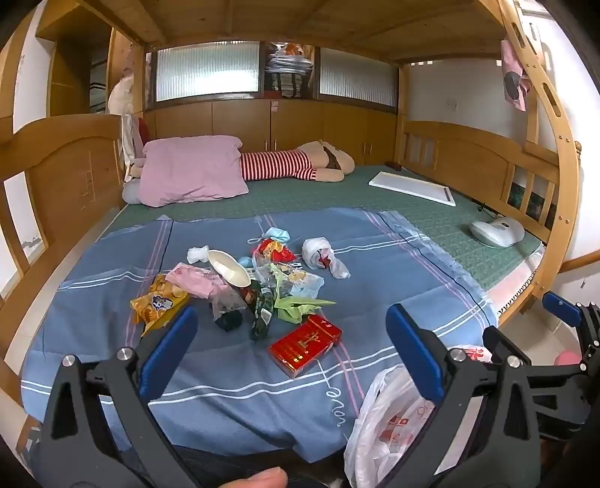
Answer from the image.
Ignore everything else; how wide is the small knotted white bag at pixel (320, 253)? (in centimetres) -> 6.0 centimetres or so.
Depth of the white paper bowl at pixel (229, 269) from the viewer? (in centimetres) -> 39.8 centimetres from the camera.
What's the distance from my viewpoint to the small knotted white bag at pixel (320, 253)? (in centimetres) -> Looks like 50.0 centimetres.
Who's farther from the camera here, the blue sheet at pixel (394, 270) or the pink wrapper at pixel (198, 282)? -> Looks like the blue sheet.
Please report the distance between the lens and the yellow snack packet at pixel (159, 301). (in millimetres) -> 340 millimetres from the camera.
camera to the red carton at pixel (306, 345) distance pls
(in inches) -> Approximately 12.4 inches.
